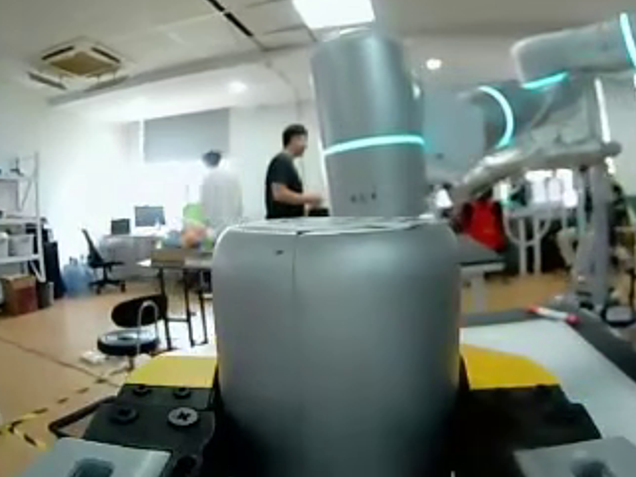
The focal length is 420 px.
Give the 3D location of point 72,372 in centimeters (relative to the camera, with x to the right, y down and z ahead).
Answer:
(-160.9, 94.5, 235.0)

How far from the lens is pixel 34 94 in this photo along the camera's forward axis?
13.752 feet

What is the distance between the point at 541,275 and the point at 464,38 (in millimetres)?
2676

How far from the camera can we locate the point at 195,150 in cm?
527.9

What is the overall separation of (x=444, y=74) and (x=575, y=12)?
6.411 feet

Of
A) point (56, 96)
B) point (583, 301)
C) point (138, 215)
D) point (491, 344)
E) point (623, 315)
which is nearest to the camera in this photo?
point (491, 344)

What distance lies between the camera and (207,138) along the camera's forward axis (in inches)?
206.43

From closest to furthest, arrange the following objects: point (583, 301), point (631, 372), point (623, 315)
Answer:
1. point (631, 372)
2. point (623, 315)
3. point (583, 301)

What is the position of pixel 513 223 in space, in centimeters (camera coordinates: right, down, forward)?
(225.4, -11.6, 451.4)

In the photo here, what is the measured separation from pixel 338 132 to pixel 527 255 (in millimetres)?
4859

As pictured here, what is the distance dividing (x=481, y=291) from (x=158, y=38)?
11.380 ft

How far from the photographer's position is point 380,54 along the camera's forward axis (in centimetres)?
35.7

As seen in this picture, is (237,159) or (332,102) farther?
(237,159)

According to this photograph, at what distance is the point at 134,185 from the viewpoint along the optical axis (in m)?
5.470

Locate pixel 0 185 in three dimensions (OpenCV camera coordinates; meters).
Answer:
(-3.681, -0.418, 3.844)

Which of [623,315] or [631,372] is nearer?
[631,372]

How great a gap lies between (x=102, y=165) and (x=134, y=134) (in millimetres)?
653

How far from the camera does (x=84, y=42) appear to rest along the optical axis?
3.172 meters

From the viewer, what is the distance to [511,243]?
14.758ft

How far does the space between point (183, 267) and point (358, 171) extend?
78.63 inches

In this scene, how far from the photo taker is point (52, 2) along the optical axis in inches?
92.94

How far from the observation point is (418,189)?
0.375 metres
